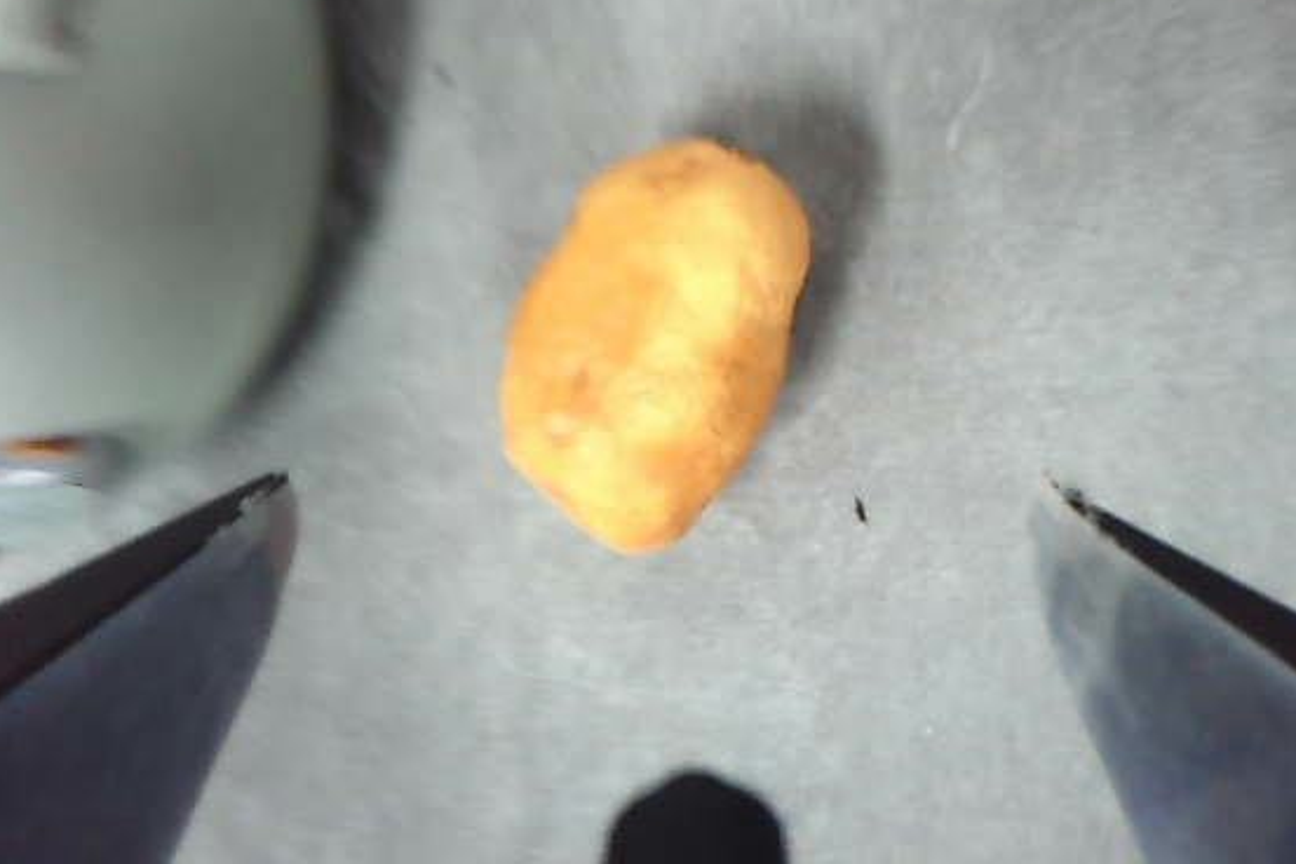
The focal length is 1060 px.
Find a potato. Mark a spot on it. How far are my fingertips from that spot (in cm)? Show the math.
Where the fingertips would meet: pixel (682, 501), depth ≈ 13.4 cm
Potato: pixel (653, 341), depth ≈ 21.5 cm
Forward = object depth − fingertip depth = 21.5 − 13.4 = 8.1 cm
Right of the fingertips ≈ -0.6 cm
Down from the fingertips ≈ -1.7 cm
Distance = √(forward² + right² + down²) = √(8.1² + (-0.6)² + (-1.7)²) = 8.3 cm
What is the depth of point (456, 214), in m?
0.304
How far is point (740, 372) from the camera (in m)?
0.217
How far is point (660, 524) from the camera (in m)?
0.220
